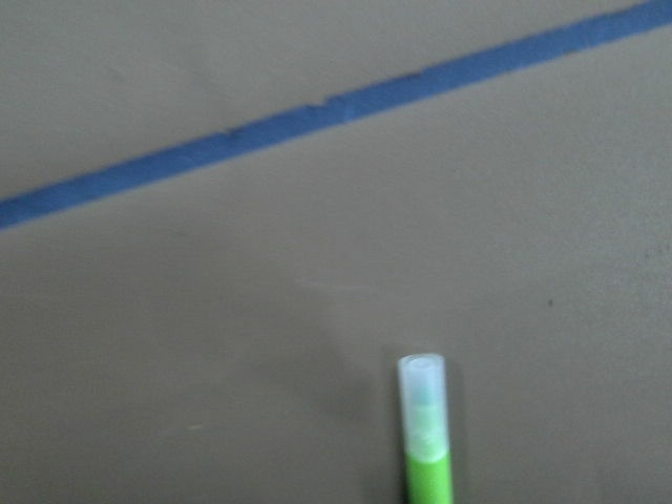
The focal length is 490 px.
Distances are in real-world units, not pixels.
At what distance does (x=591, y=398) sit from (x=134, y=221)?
188 millimetres

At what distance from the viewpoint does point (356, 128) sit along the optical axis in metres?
0.171

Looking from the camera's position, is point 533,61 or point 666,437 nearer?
point 533,61

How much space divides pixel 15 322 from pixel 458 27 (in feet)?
0.624

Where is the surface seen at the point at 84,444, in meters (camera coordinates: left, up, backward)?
(0.099, -0.075, -0.191)

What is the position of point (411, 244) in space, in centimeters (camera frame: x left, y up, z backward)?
(-2.7, 0.4, -18.0)

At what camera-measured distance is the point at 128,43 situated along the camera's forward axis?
6.40 inches

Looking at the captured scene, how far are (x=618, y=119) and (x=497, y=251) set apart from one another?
63mm

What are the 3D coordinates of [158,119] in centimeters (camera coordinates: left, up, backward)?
(6.1, 4.7, -16.7)

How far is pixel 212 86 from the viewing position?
166mm

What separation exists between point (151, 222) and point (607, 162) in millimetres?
165

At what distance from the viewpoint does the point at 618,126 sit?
0.570ft

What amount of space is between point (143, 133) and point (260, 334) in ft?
0.272

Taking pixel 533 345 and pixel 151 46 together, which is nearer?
pixel 151 46

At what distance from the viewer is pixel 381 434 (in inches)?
7.68

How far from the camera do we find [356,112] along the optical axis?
17.0 cm

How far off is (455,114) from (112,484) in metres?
0.194

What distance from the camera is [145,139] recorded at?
16.9 cm

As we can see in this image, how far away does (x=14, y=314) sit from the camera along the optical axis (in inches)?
7.05

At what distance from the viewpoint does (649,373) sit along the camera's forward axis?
194 mm
